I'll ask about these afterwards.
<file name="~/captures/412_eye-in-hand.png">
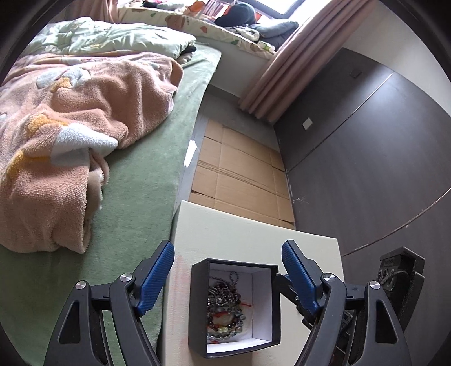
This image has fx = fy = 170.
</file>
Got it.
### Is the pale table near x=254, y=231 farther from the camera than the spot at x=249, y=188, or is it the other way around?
The spot at x=249, y=188

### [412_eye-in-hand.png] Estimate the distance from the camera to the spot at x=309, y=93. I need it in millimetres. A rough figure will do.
1208mm

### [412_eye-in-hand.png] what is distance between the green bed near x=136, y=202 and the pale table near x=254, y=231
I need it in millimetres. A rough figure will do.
199mm

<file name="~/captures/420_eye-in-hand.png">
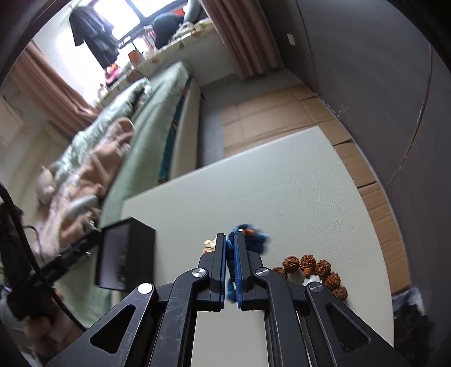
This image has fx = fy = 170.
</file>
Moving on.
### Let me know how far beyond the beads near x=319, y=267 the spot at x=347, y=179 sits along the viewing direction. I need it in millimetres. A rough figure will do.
38mm

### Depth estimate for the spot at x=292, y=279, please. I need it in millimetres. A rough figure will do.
167mm

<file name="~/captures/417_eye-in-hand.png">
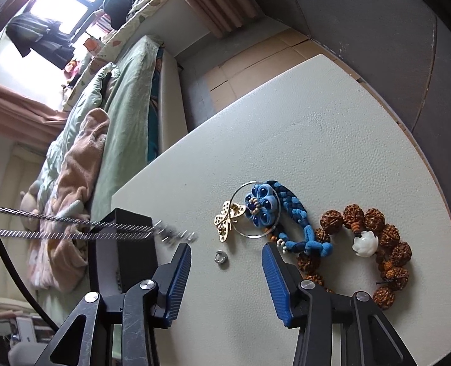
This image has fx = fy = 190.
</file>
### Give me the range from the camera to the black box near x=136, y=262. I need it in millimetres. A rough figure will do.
193mm

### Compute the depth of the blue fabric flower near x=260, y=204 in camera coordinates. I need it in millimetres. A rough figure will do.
157mm

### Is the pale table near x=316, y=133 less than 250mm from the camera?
Yes

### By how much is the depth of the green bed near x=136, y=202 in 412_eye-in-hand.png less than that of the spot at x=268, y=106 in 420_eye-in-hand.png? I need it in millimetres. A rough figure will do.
809mm

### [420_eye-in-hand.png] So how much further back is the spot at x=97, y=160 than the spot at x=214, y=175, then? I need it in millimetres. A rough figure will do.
161mm

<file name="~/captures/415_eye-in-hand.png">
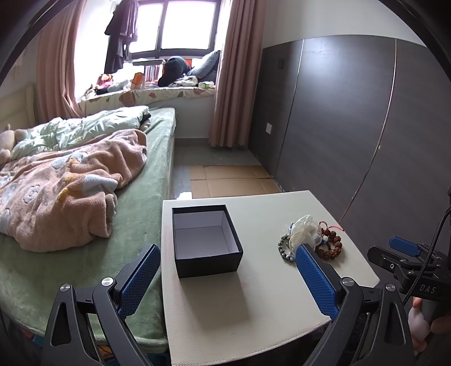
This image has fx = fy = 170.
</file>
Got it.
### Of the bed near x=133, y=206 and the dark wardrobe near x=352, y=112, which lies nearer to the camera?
The bed

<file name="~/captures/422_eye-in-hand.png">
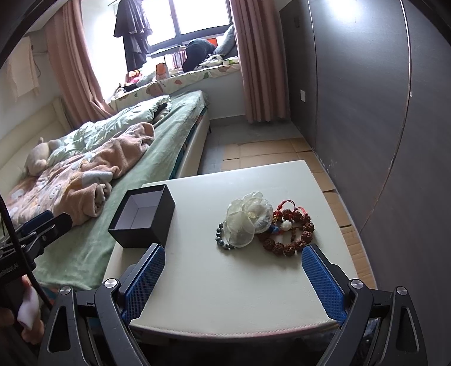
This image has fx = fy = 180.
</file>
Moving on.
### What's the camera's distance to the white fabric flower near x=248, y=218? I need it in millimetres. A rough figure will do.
272mm

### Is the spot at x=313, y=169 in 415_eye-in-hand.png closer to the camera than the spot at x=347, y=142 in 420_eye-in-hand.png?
No

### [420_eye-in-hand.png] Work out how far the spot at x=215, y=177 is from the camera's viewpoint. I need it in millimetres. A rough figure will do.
288mm

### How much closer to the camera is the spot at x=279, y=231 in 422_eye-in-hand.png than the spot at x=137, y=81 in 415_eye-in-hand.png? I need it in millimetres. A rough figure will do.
1028mm

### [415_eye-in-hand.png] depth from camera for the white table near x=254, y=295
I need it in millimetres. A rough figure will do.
244mm

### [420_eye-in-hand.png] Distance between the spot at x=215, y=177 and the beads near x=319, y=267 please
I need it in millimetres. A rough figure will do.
206mm

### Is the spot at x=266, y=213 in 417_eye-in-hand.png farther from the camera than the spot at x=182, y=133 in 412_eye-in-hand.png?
No

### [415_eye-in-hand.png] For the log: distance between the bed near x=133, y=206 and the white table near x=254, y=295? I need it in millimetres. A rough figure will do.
324mm

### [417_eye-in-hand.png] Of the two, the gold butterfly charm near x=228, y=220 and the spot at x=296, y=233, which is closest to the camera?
The spot at x=296, y=233

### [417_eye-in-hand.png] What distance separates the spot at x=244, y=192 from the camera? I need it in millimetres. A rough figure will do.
189mm

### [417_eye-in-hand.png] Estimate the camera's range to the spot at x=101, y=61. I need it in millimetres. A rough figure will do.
1131mm

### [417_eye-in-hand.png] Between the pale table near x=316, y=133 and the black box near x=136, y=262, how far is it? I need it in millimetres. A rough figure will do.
235mm

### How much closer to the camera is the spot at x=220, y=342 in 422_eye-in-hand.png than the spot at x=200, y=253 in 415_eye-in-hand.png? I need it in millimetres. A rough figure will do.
132mm

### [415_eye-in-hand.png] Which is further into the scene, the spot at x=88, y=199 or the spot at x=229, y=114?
The spot at x=229, y=114

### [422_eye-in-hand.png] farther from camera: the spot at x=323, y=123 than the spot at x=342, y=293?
Yes

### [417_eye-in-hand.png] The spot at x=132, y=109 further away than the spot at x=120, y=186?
Yes

